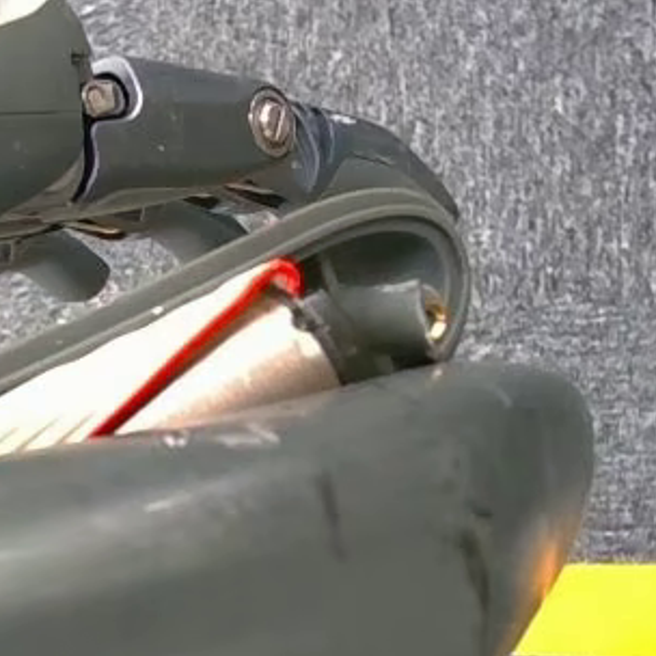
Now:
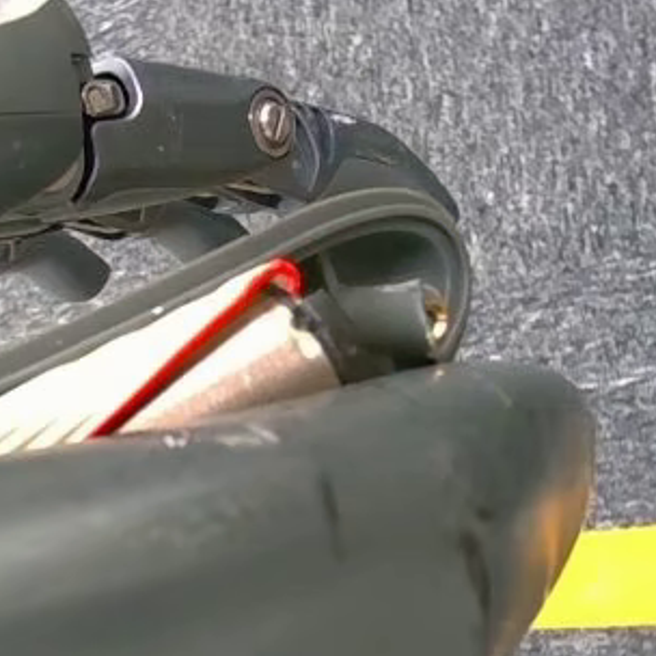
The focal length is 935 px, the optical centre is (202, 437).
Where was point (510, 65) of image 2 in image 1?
[483, 100]
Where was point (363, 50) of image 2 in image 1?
[342, 67]
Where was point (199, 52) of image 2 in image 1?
[179, 49]
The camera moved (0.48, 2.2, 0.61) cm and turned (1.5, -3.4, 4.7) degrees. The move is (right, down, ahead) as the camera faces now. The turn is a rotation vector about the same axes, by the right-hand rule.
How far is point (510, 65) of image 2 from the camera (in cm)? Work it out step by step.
In image 1: (483, 100)
Lens distortion: small
Without the rotation = (483, 100) rotated by (-1.5, 3.4, -4.7) degrees = (514, 97)
Parallax in y = 97 - 65 = 32 px
Pixels from centre = 97 - 437 = -340 px
Depth = (focal length * move down - pixels from centre * move ahead) / parallax = (935 * 2.2 - (-340) * 0.61) / 32 = (2057 - (-207.4)) / 32 = 2264.4 / 32 = 70.8 cm
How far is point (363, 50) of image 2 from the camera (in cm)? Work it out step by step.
In image 1: (342, 67)
Lens distortion: small
Without the rotation = (342, 67) rotated by (-1.5, 3.4, -4.7) degrees = (368, 79)
Parallax in y = 79 - 50 = 29 px
Pixels from centre = 79 - 437 = -358 px
Depth = (focal length * move down - pixels from centre * move ahead) / parallax = (935 * 2.2 - (-358) * 0.61) / 29 = (2057 - (-218.38)) / 29 = 2275.38 / 29 = 78.5 cm
